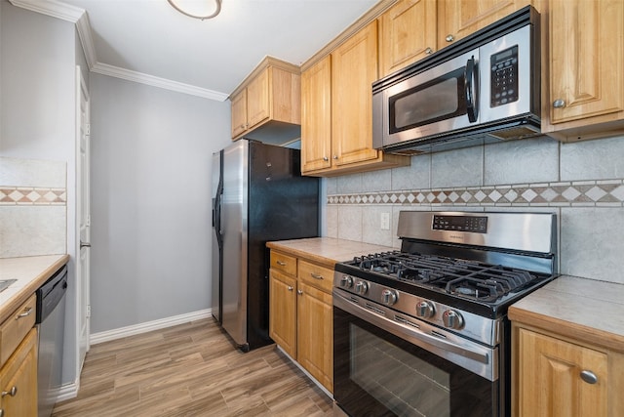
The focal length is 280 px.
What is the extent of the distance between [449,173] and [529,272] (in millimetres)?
668

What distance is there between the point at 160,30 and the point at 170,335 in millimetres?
2509

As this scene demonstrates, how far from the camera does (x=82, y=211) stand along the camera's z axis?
212cm

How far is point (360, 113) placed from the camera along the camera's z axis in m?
1.82

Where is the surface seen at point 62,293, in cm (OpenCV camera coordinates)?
(-142, 48, 161)

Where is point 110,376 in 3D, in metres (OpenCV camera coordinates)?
(-1.43, 1.19, 2.00)

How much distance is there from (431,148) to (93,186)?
272cm

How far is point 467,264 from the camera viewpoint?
1368 millimetres

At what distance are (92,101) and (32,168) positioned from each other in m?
1.04

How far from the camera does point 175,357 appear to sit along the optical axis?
7.35 feet

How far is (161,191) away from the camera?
276cm

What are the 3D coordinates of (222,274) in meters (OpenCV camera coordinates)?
(-0.83, 0.61, 2.62)

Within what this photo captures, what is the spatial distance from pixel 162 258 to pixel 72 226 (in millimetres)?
1034

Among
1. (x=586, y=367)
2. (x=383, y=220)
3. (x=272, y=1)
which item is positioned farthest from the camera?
(x=383, y=220)

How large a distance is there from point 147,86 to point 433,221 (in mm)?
2799

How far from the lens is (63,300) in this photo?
1.73m

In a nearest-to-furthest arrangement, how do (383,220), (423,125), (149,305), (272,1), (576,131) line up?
(576,131) < (423,125) < (272,1) < (383,220) < (149,305)

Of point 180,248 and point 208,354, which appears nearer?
point 208,354

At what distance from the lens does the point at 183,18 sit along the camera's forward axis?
1.84m

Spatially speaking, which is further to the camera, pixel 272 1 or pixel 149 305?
pixel 149 305

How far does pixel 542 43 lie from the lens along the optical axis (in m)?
1.07

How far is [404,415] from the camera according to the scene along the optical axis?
1.14 meters

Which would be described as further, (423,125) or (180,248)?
(180,248)
